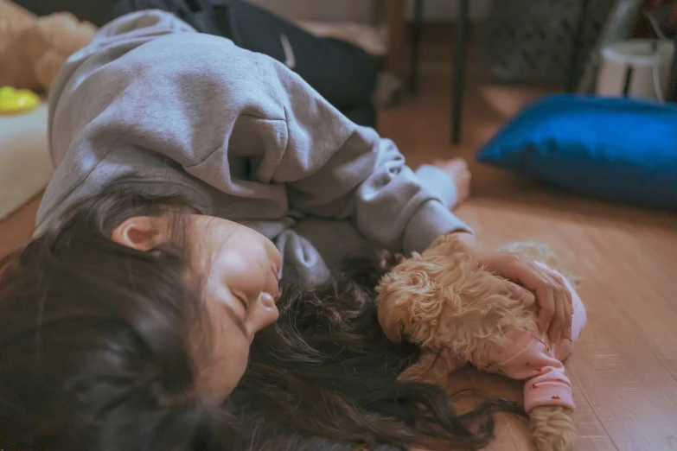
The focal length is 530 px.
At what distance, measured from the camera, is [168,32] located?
0.85 m

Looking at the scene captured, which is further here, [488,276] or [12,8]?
[12,8]

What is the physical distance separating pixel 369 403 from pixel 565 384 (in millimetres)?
211

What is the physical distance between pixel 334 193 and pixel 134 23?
1.59 feet

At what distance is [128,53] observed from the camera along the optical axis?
2.38 ft

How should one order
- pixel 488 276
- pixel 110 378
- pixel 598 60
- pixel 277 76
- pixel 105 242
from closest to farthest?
pixel 110 378 → pixel 105 242 → pixel 488 276 → pixel 277 76 → pixel 598 60

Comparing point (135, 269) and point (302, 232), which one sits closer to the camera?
point (135, 269)

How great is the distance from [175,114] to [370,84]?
27.2 inches

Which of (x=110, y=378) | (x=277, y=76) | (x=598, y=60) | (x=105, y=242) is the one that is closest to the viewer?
(x=110, y=378)

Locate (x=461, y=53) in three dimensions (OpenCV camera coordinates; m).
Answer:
(0.27, -0.38, 1.17)

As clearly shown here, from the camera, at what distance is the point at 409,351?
64 cm

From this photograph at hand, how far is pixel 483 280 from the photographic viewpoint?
0.58m

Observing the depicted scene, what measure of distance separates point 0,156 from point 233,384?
0.85 metres

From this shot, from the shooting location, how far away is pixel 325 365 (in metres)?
0.62

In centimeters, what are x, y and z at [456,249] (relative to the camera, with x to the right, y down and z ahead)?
(14, 3, 63)

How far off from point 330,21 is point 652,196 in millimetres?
1185

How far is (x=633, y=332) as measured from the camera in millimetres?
681

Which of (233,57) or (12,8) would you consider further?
(12,8)

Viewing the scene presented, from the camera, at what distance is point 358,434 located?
550 millimetres

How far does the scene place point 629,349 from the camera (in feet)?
2.15

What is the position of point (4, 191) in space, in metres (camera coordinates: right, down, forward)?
(-0.63, -0.06, 1.00)

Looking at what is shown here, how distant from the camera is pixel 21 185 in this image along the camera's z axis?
1.02 m

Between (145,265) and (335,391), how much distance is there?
25 cm
